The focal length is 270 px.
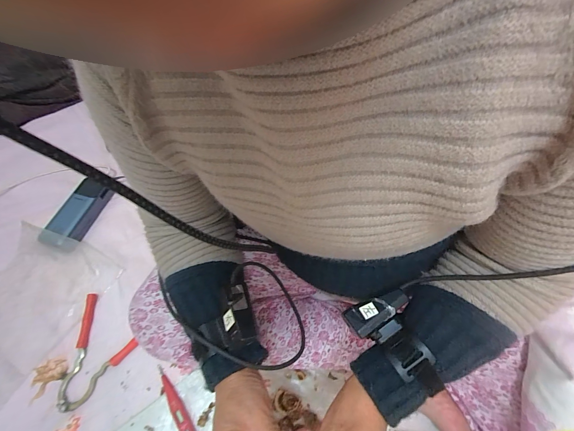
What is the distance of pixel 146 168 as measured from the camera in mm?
258

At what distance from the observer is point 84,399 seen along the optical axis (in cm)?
41.3

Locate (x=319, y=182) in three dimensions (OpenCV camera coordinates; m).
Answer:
(0.022, -0.022, 0.176)

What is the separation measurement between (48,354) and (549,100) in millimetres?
652

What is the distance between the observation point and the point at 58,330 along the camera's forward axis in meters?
0.454

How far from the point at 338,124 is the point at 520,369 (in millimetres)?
413

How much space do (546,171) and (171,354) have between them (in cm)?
41.8

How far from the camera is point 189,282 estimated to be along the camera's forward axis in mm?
324

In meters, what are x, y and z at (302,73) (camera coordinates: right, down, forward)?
(0.008, -0.074, 0.141)

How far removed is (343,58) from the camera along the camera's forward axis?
5.18 inches

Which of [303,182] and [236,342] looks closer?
[303,182]

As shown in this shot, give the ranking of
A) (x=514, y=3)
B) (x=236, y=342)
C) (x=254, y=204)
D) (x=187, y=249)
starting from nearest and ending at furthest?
(x=514, y=3) → (x=254, y=204) → (x=236, y=342) → (x=187, y=249)

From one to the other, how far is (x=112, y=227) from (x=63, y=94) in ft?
1.496

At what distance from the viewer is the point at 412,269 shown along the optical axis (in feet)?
1.055

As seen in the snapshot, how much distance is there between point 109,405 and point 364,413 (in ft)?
1.285

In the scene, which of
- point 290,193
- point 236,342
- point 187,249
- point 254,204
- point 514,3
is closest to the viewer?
point 514,3

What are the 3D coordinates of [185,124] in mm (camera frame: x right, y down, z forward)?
(-74, -67, 198)

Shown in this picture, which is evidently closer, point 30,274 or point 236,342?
point 236,342

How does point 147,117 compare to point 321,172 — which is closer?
point 321,172

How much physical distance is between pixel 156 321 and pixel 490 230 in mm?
393

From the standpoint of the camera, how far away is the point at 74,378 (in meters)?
0.421

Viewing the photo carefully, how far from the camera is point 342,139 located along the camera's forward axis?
161 mm

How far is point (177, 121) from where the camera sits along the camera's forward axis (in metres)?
0.199
